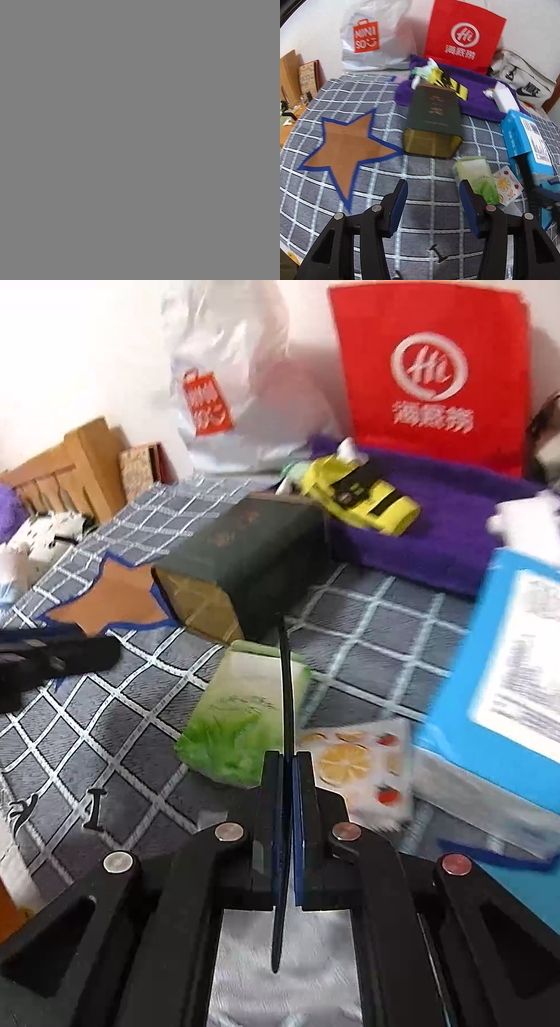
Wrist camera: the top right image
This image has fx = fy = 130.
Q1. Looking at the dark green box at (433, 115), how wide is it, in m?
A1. about 0.076 m

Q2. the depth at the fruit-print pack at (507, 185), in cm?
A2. about 19.9 cm

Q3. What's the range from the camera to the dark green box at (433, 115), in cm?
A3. about 17.7 cm

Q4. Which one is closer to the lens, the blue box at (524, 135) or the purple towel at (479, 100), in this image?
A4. the blue box

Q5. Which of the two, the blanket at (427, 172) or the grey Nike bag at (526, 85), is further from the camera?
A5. the grey Nike bag

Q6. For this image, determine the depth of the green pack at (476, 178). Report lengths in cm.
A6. about 17.6 cm

